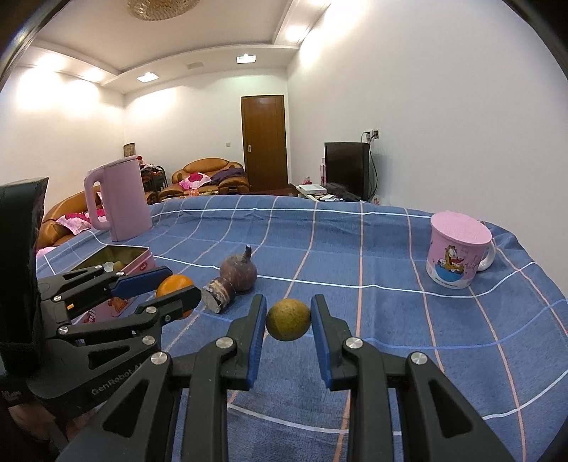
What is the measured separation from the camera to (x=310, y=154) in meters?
3.08

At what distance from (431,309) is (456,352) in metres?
0.07

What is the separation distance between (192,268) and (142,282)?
0.18 meters

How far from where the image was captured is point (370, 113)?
4.644 feet

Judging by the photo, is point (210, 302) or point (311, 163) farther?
point (311, 163)

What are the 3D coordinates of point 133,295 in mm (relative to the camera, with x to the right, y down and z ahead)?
(-123, 41, 140)

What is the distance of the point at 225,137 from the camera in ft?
12.75

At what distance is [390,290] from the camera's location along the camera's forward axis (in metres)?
0.25

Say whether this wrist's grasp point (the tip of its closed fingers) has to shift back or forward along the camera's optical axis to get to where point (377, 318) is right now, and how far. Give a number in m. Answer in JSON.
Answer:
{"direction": "forward", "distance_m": 0.078}

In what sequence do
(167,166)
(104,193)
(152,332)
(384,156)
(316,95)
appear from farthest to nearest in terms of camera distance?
(167,166), (316,95), (384,156), (104,193), (152,332)

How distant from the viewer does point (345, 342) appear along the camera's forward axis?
0.08 meters

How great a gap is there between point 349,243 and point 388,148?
4.325 feet

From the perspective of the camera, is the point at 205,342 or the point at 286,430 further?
the point at 205,342

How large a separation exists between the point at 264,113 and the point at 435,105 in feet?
12.64

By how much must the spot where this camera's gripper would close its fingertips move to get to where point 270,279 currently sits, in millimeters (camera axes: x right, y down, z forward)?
(-23, 11, 169)

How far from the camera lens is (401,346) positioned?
0.17m

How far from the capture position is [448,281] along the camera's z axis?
241mm

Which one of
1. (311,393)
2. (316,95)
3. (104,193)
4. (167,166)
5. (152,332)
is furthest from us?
(167,166)

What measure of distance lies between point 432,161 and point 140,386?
133.3 centimetres

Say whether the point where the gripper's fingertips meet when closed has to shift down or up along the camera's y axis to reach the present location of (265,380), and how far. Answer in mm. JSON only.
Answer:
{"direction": "down", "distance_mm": 77}

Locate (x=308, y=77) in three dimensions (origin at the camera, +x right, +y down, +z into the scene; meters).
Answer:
(0.317, -2.438, 2.481)

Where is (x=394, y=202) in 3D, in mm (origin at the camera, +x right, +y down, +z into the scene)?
(763, -295, 1382)

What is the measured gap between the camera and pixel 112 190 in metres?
0.41

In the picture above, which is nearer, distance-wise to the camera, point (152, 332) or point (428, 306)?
point (152, 332)

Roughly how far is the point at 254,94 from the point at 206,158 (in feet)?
5.47

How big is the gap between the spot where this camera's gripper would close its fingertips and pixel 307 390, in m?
0.08

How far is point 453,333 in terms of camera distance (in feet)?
0.57
